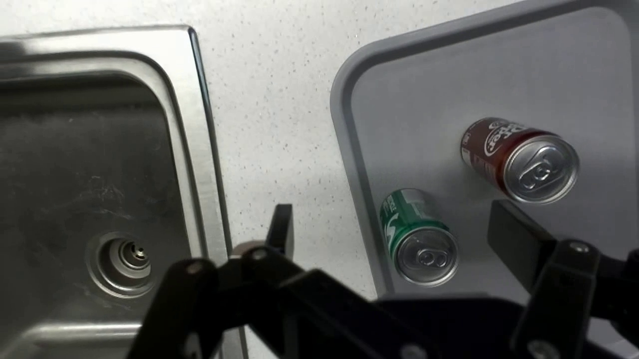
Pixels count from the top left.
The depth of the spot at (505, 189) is 11 inches.
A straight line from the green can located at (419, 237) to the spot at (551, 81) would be 8 inches long.
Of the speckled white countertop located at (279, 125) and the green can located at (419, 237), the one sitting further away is the speckled white countertop.
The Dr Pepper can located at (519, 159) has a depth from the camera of 11 inches.
